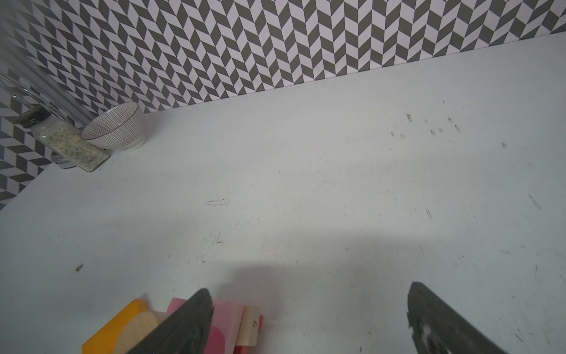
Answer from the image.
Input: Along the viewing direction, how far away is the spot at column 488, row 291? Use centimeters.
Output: 16.4 centimeters
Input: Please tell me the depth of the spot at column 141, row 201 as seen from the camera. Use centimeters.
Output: 32.0 centimeters
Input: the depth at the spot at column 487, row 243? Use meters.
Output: 0.185 meters
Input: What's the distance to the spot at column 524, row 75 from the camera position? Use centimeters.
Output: 30.7 centimeters
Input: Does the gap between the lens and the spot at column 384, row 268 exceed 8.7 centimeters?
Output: yes
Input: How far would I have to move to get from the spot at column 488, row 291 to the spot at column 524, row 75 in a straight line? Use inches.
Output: 13.5 inches
